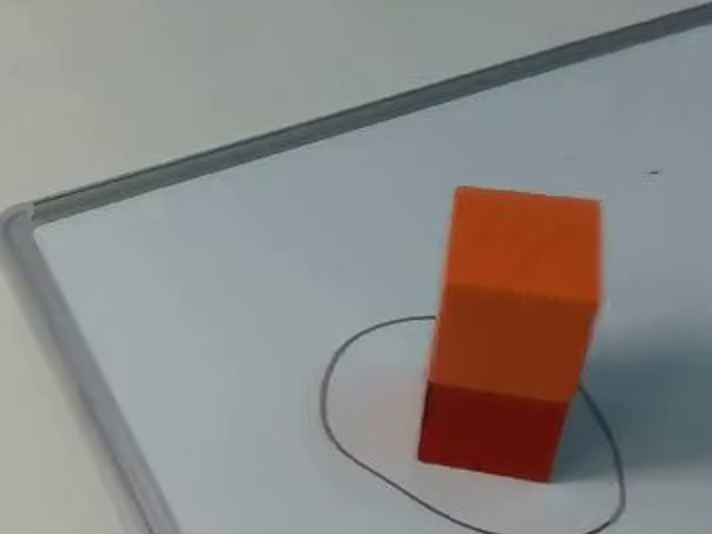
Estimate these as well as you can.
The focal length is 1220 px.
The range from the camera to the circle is 47.6 cm.
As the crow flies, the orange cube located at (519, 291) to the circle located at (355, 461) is 10.8 cm.
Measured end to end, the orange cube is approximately 10.8 cm.
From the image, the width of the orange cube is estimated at 5.0 cm.
